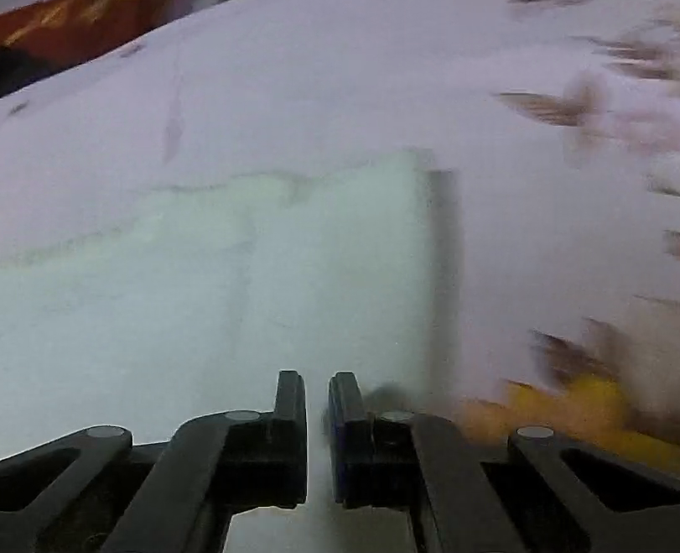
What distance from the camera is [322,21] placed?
0.38 meters

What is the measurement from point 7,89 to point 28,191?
840mm

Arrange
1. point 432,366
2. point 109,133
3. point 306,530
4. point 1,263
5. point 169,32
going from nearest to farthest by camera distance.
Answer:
point 306,530 < point 432,366 < point 1,263 < point 109,133 < point 169,32

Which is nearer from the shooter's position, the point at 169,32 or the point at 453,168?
the point at 453,168

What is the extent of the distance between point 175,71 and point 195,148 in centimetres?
10.1

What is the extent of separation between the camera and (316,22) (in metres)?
0.38

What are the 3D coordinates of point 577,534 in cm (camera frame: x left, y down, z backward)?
(-2.8, 3.0, -6.4)

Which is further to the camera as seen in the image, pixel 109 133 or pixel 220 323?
pixel 109 133

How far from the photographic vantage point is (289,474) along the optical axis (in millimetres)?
93

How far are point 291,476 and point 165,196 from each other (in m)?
0.23

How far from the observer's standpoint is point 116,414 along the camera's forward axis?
0.21 meters

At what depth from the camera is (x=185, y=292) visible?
0.25 metres

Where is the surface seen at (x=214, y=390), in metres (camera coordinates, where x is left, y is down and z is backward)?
(0.043, 0.040, -0.209)

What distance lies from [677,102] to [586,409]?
16.1 cm

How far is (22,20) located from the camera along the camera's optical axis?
1.28 metres

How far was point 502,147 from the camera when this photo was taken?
0.883 feet

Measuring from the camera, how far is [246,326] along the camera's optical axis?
0.23m

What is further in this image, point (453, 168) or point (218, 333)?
point (453, 168)

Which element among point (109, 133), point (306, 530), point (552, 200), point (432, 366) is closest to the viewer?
point (306, 530)

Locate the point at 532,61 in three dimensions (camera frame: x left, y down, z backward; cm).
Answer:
(-10.3, -11.1, -30.2)

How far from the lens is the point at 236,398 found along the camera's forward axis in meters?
0.20

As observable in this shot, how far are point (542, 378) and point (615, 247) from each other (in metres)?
0.06

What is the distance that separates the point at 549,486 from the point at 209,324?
17.5 cm
